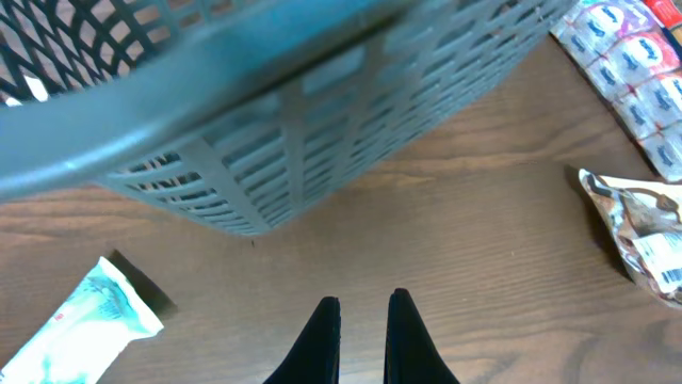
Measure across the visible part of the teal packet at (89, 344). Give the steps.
Actual size: about 5.8 cm
Edge pixels: (54, 313), (111, 363)
Size in the image = sqrt((111 - 54)^2 + (363 - 313)^2) = 76 px
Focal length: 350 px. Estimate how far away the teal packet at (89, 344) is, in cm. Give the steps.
Depth = focal length * actual size / size in the image = 350 * 5.8 / 76 = 26.7 cm
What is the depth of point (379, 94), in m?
0.17
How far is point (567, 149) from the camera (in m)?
0.39
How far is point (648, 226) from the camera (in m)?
0.32
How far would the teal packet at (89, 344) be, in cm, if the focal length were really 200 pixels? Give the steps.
Depth = focal length * actual size / size in the image = 200 * 5.8 / 76 = 15.3 cm
